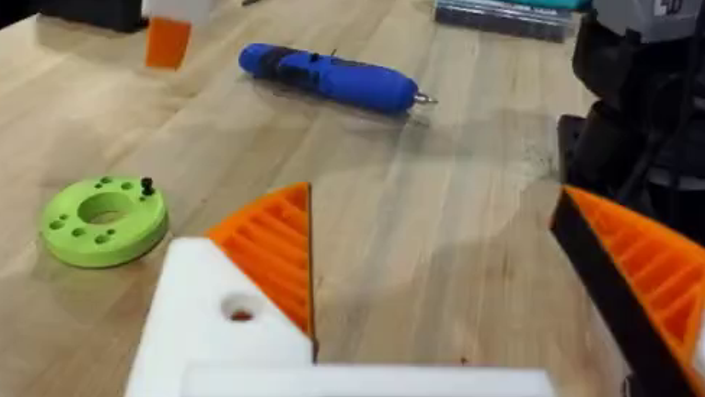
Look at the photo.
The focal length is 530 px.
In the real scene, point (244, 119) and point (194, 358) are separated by 44.5 cm, point to point.
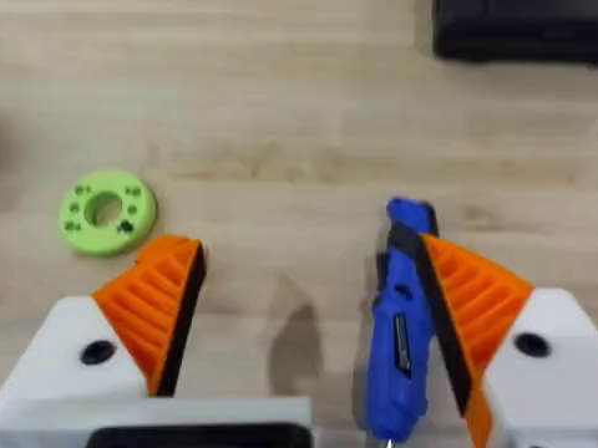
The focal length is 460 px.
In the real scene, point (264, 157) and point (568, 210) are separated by 29.9 cm, point to point.
